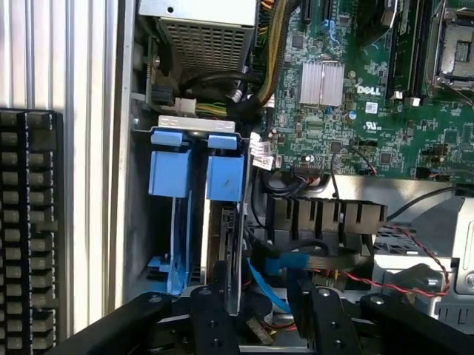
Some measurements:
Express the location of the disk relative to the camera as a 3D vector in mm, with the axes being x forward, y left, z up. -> [175, 6, 2]
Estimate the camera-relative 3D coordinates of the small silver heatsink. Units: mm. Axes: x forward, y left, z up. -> [301, -88, 102]
